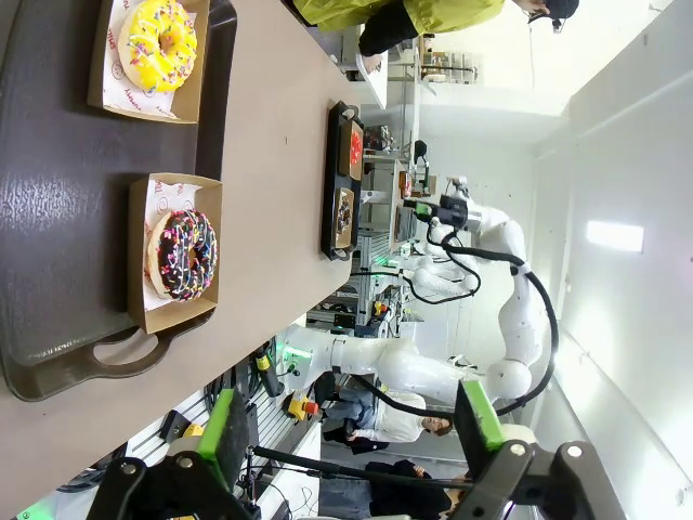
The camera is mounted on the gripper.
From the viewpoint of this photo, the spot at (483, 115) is 4098 millimeters away.
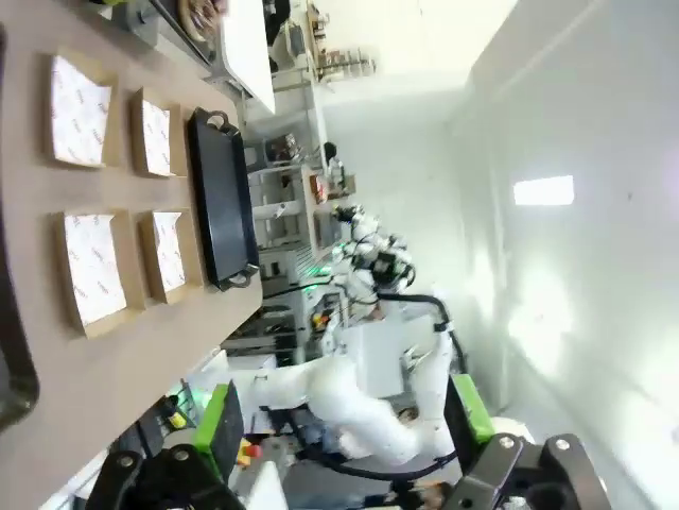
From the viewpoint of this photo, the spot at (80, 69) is 379 millimeters away.
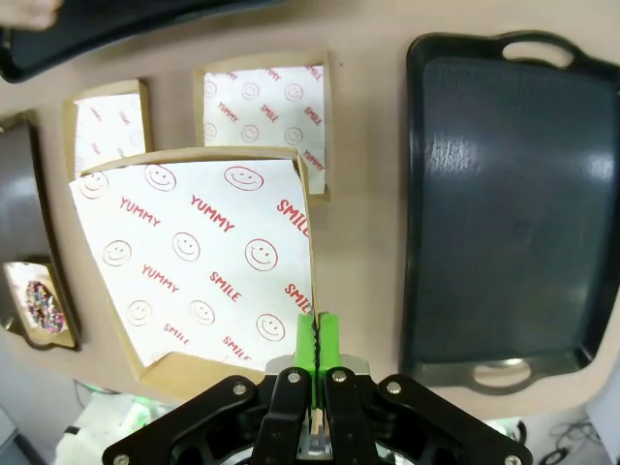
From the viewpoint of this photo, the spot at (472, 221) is 338 millimeters away.
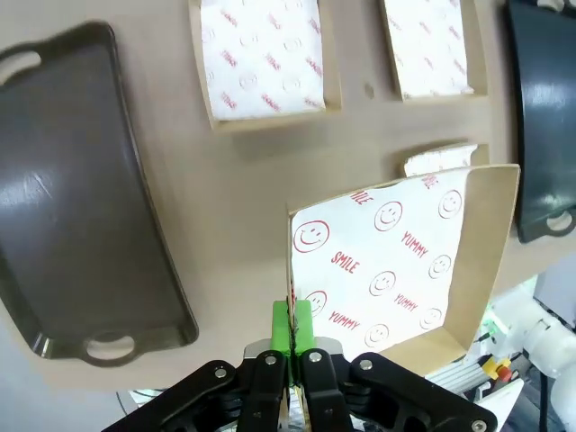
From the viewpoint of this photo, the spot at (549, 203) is 430 millimeters away.
